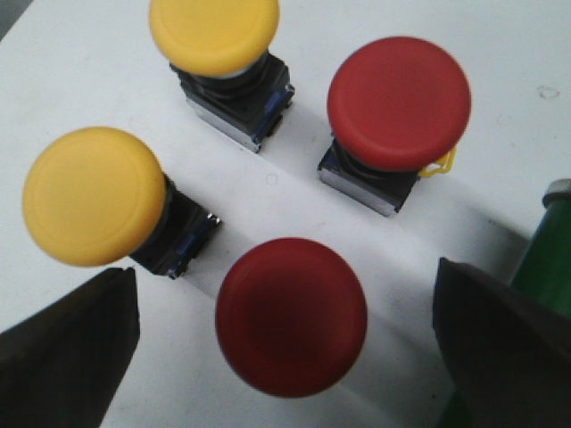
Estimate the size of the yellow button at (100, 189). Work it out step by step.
Actual size ≈ 3.8 cm
Edge pixels: (42, 248), (145, 145)
Size in the image = √((145 - 42)² + (248 - 145)²) = 146 px
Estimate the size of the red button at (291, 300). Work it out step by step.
Actual size ≈ 3.8 cm
Edge pixels: (291, 238), (291, 396)
Size in the image = 396 - 238 = 158 px
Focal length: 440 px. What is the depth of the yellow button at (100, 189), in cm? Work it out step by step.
Depth = focal length · actual size / size in the image = 440 · 3.8 / 146 = 11.5 cm
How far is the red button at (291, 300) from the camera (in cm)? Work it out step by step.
Depth = focal length · actual size / size in the image = 440 · 3.8 / 158 = 10.6 cm
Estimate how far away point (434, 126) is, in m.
0.117
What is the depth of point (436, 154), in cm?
11.7
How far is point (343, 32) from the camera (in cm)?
20.8
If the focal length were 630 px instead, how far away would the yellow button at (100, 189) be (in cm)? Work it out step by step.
Depth = focal length · actual size / size in the image = 630 · 3.8 / 146 = 16.4 cm
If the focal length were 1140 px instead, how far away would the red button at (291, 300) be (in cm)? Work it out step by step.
Depth = focal length · actual size / size in the image = 1140 · 3.8 / 158 = 27.4 cm
